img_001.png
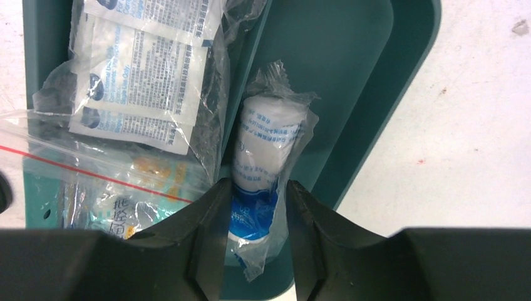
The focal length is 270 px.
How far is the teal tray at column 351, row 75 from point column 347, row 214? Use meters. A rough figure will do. Around 0.11 m.
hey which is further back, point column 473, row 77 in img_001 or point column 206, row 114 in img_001 Point column 473, row 77 in img_001.
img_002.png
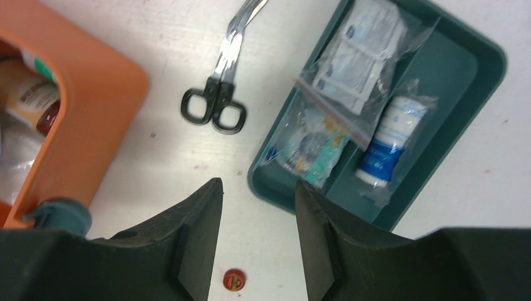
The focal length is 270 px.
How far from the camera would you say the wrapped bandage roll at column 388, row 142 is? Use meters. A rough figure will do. Approximately 0.24 m.
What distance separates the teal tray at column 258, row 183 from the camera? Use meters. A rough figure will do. It's roughly 0.27 m from the lens.
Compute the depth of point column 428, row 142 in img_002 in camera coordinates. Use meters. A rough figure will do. Somewhere near 0.27 m.
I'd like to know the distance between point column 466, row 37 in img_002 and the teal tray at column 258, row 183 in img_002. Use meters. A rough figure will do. roughly 0.22 m
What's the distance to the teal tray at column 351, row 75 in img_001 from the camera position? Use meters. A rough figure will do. I'd say 0.15 m.
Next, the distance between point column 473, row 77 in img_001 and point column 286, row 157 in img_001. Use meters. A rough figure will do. About 0.14 m apart.
